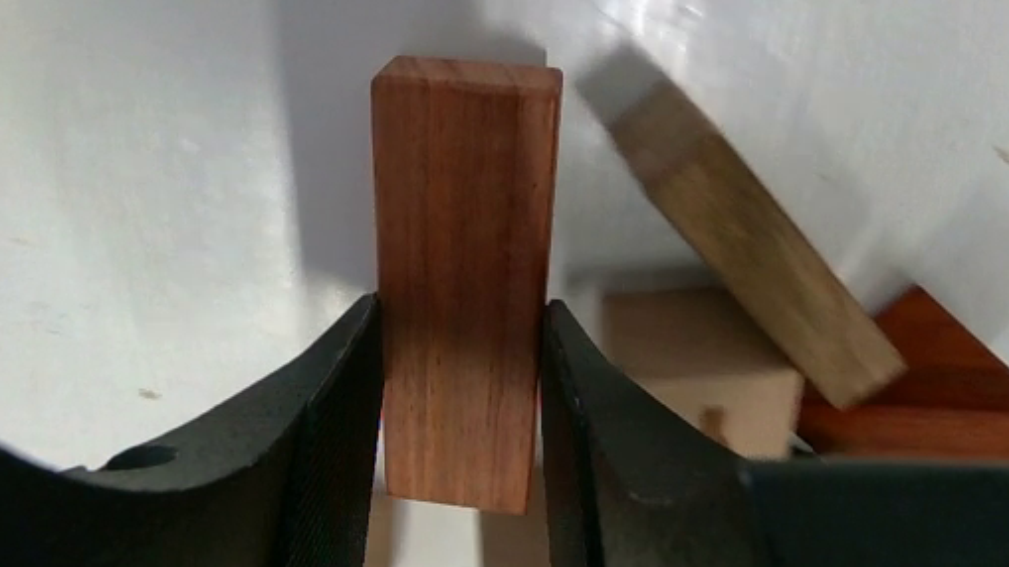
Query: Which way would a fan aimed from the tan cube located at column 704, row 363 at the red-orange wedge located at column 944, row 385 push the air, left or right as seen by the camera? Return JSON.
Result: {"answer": "right"}
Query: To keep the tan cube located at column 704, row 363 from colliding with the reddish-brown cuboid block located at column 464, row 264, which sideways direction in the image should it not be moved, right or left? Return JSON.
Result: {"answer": "left"}
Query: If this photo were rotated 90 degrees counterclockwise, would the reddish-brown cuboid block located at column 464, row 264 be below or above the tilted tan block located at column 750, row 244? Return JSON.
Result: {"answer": "below"}
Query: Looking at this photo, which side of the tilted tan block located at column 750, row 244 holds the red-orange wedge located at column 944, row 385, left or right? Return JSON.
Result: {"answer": "right"}
